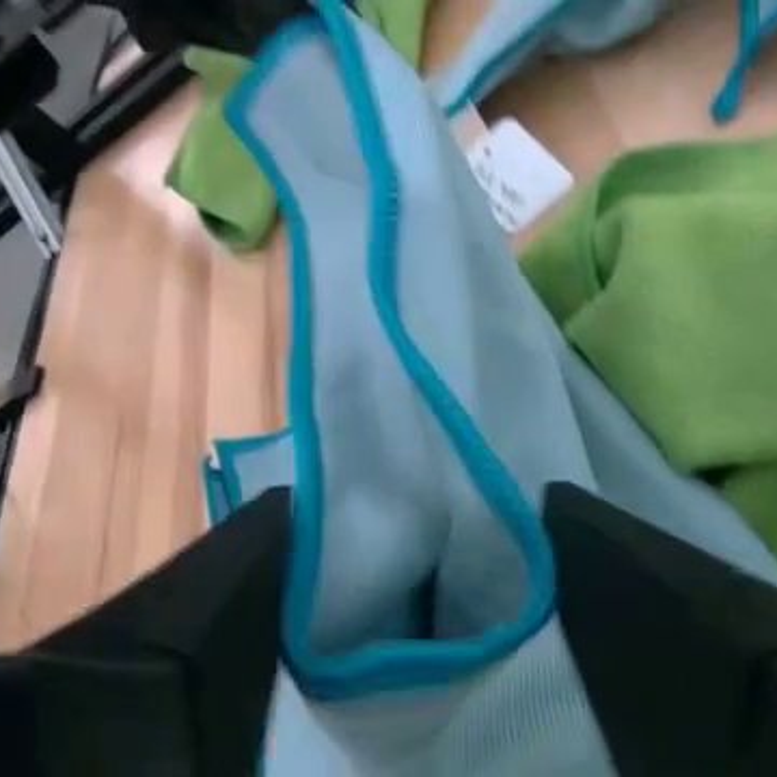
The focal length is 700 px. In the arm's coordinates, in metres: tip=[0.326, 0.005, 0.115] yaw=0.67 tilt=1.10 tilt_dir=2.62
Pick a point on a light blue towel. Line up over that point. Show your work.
Light blue towel: pixel (404, 454)
Going straight down, the gripper lands at: (459, 543)
Gap right in the image ≈ -0.005 m
Gap up in the image ≈ 0.016 m
Image right, in the arm's axes = (cos(yaw), sin(yaw)) = (cos(0.67), sin(0.67)) = (0.784, 0.621)
Image up, in the arm's axes = (-sin(yaw), cos(yaw)) = (-0.621, 0.784)
Move = gap right * image right + gap up * image up = -0.005 * (0.784, 0.621) + 0.016 * (-0.621, 0.784) = (-0.014, 0.009) m
Target = tip + move = (0.326, 0.005) + (-0.014, 0.009) = (0.312, 0.014) m
Length of the move = sqrt((-0.014)^2 + 0.009^2) = 0.017 m
Lined up before moving (within 0.02 m)? 0.017 < 0.02, so yes
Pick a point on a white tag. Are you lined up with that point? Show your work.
White tag: pixel (525, 180)
Going straight down, the gripper lands at: (459, 543)
Gap right in the image ≈ 0.000 m
Gap up in the image ≈ 0.204 m
Image right, in the arm's axes = (cos(yaw), sin(yaw)) = (cos(0.67), sin(0.67)) = (0.784, 0.621)
Image up, in the arm's axes = (-sin(yaw), cos(yaw)) = (-0.621, 0.784)
Move = gap right * image right + gap up * image up = 0.000 * (0.784, 0.621) + 0.204 * (-0.621, 0.784) = (-0.127, 0.160) m
Target = tip + move = (0.326, 0.005) + (-0.127, 0.160) = (0.199, 0.165) m
Length of the move = sqrt((-0.127)^2 + 0.160^2) = 0.204 m
Lined up (within 0.02 m)? 0.204 >= 0.02, so no
